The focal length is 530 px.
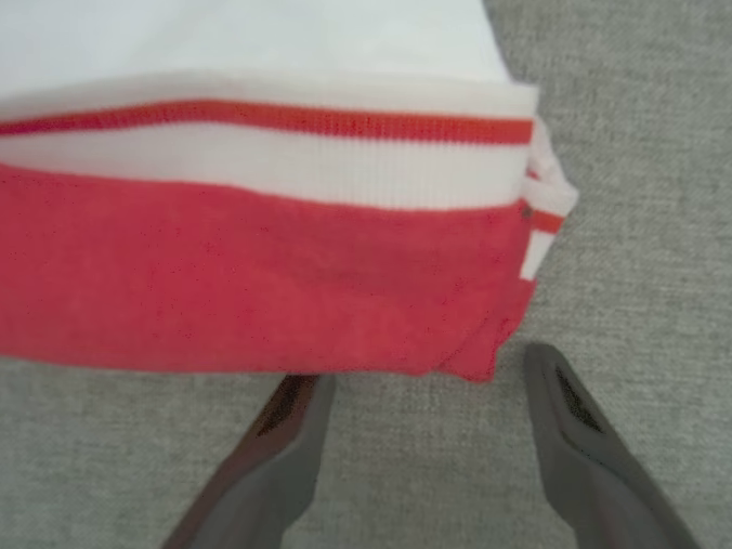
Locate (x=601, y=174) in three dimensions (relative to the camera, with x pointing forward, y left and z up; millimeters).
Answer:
(99, -44, 19)

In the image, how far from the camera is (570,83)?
99 millimetres

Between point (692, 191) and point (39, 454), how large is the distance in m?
0.14

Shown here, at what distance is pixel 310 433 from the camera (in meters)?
0.08

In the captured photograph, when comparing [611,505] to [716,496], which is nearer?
[611,505]

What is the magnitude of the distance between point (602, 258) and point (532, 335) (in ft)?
0.06

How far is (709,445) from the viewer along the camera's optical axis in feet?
0.32

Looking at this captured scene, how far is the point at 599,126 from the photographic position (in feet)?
0.33

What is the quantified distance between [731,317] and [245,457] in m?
0.09

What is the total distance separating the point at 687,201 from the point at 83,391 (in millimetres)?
120

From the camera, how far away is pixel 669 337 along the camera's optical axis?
3.88 inches

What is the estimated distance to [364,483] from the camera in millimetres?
103

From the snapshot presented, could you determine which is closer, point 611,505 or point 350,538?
point 611,505

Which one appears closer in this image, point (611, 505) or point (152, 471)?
point (611, 505)

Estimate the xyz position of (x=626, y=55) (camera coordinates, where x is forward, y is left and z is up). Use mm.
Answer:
(99, -48, 41)

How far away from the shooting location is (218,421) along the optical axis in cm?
10.3

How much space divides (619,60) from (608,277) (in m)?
0.04

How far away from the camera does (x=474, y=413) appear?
0.331ft

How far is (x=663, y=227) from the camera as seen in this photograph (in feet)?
0.32

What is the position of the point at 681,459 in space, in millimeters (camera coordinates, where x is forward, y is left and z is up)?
(99, -62, -37)

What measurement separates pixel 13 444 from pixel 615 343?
0.390 ft
